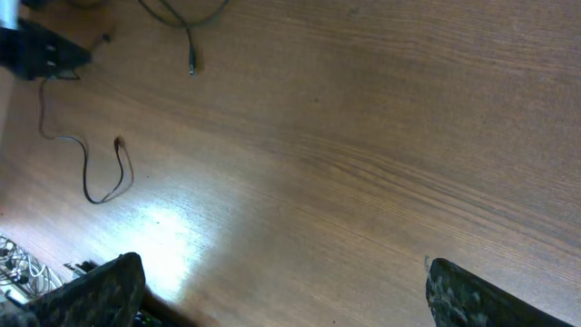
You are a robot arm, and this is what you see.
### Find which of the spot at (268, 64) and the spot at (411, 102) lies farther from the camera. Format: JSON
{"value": "spot at (268, 64)"}

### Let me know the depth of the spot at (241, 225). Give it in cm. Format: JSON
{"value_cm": 44.5}

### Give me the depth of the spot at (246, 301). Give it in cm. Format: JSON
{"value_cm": 43.9}

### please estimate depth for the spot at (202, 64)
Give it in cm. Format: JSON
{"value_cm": 47.8}

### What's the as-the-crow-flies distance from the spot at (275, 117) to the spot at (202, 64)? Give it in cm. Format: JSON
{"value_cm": 16.1}

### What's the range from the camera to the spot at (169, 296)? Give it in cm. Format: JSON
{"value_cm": 49.2}

